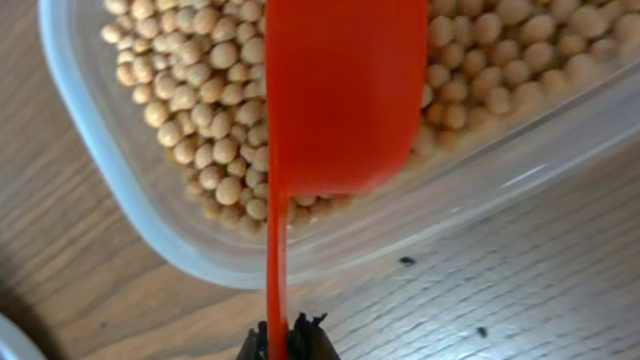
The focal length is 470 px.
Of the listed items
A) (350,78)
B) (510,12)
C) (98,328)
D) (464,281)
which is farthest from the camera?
(98,328)

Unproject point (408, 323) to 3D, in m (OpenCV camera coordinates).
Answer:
(0.033, 0.054, 0.179)

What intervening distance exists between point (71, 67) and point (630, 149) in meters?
0.17

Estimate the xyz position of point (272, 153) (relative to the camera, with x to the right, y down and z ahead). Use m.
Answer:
(-0.010, -0.005, 0.100)

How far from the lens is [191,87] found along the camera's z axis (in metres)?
0.13

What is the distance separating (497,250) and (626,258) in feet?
0.12

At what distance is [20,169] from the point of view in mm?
221

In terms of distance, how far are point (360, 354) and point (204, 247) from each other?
0.10m

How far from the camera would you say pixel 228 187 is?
0.427 feet

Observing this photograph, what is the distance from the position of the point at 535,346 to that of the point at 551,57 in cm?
10.3

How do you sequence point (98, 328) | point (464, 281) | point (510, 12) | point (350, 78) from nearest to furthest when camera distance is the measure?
point (350, 78), point (510, 12), point (464, 281), point (98, 328)

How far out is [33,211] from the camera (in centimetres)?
22.1

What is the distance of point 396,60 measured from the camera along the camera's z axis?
0.10 m

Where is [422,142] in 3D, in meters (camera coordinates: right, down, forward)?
(0.027, -0.010, 0.129)

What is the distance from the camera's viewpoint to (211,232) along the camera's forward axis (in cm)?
12.4

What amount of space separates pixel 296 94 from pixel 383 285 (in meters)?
0.10

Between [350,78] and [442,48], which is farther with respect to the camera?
[442,48]

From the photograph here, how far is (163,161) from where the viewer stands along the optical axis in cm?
13.0

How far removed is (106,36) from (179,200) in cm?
5.2

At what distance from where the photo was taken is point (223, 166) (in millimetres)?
133

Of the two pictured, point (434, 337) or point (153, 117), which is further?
point (434, 337)

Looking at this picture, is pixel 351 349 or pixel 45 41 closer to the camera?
pixel 45 41

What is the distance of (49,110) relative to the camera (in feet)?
0.70
